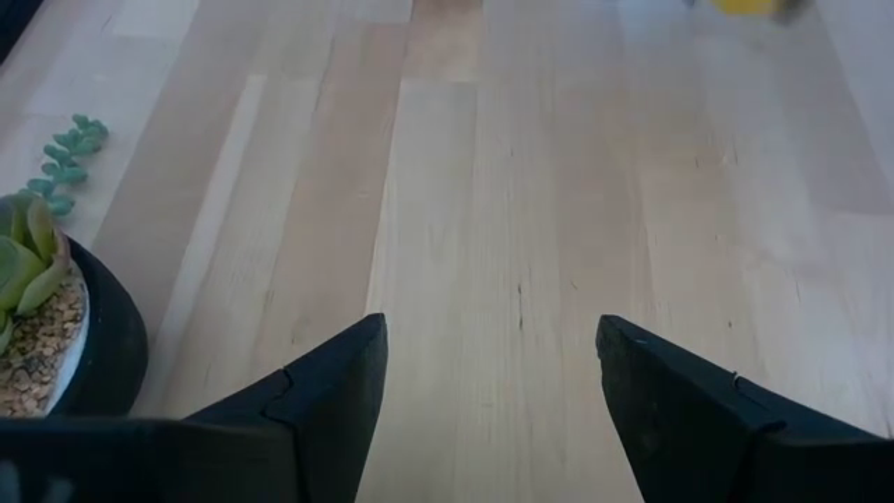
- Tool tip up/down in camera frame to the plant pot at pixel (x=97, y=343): down
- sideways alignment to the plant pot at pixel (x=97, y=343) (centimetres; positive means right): -13.1
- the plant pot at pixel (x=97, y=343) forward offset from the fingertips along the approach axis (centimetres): 3.7
